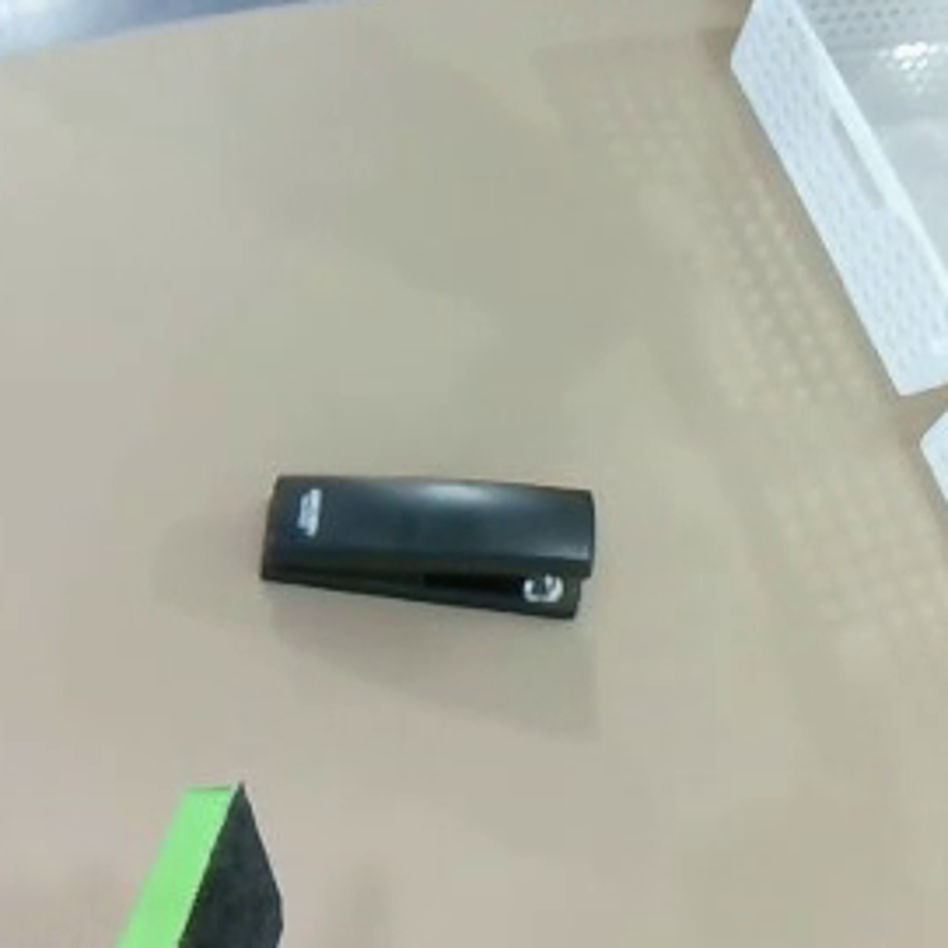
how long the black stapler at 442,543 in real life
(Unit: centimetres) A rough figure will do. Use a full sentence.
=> The physical length of the black stapler at 442,543 comes to roughly 11 cm.
